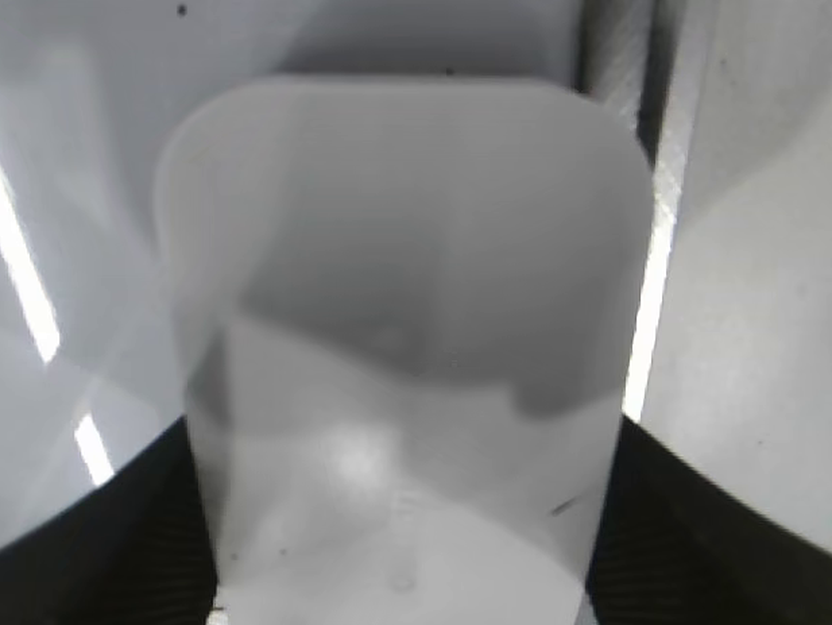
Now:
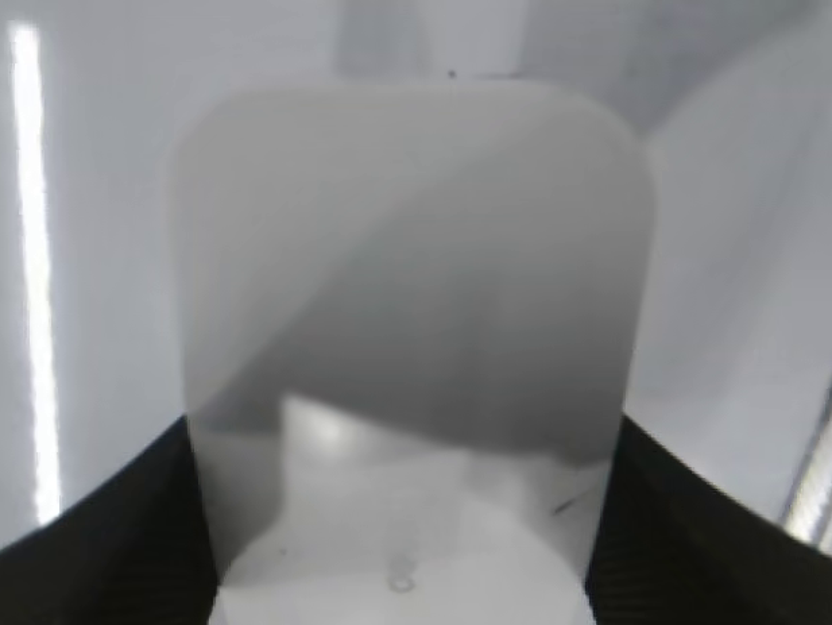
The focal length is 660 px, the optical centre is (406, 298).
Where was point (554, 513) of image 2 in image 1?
moved
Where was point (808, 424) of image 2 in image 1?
out of view
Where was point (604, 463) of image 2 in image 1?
moved
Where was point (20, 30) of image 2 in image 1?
out of view
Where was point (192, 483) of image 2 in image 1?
on the gripper
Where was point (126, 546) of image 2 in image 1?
on the gripper
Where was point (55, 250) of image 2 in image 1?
out of view
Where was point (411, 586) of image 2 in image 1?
moved
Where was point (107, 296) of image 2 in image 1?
out of view
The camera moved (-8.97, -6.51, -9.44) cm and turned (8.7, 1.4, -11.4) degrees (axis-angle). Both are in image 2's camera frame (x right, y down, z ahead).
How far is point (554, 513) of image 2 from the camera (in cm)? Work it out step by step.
In image 1: it moved, so can't triangulate
Depth by eye ≈ 10.0 cm
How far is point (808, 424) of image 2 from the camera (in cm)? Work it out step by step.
In image 1: out of view, so can't triangulate
Depth by eye ≈ 19.3 cm
